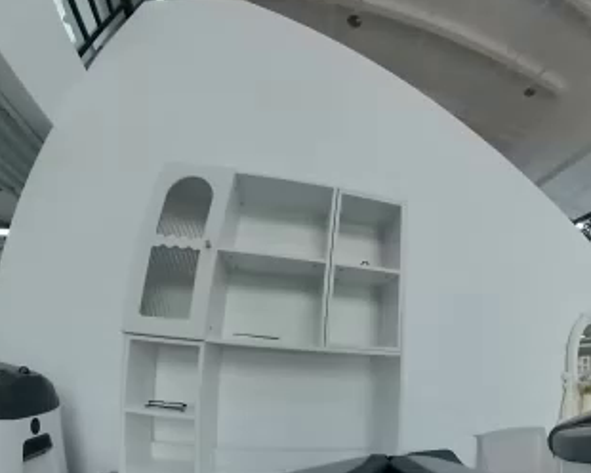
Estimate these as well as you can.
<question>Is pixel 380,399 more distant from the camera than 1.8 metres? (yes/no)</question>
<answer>No</answer>
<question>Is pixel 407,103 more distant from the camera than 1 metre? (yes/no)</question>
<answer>Yes</answer>
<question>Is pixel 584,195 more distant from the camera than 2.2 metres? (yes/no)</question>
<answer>Yes</answer>
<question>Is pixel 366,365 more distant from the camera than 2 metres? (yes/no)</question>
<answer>No</answer>
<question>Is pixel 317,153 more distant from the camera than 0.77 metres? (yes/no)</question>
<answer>Yes</answer>
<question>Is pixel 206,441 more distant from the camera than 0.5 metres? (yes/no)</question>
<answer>Yes</answer>
